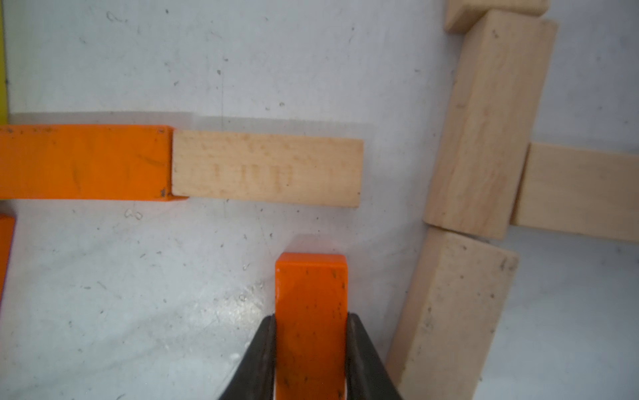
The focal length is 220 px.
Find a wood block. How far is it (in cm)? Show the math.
Location: (267, 173)
Opposite edges: (172, 163), (362, 173)
Size in pixels = √((362 - 172)² + (173 - 163)²) = 190 px
Actual size ≈ 7.6 cm
Distance from the camera = focal length · actual size / size in pixels = 220 · 7.6 / 190 = 8.8 cm
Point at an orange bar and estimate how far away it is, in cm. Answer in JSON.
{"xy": [83, 162], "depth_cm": 9.2}
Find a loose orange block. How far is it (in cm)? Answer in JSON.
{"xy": [311, 287], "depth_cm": 8.5}
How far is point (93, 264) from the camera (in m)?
0.106
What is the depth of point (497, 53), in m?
0.081
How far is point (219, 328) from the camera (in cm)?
10.5
